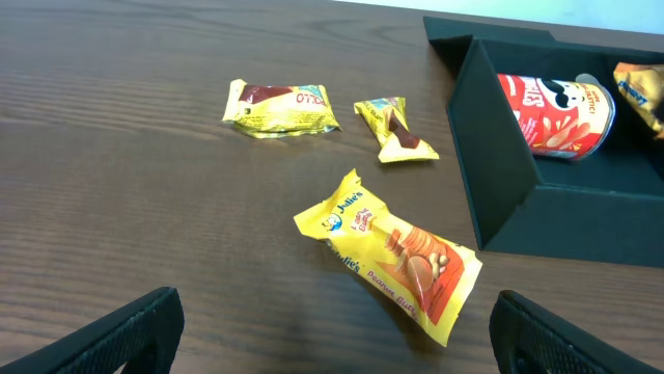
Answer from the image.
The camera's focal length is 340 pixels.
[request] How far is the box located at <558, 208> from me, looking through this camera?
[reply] Approximately 20.5 centimeters
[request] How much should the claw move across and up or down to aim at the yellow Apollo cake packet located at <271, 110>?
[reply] Left 5.6 centimeters; up 0.2 centimeters
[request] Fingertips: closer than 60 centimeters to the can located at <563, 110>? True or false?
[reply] True
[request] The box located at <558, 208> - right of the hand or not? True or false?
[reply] True
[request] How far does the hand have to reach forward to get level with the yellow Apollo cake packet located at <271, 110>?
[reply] Approximately 22.7 centimeters
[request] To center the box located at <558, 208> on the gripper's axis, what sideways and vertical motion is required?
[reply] Right 13.8 centimeters; down 3.0 centimeters
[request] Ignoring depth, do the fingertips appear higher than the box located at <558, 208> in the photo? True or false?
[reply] False
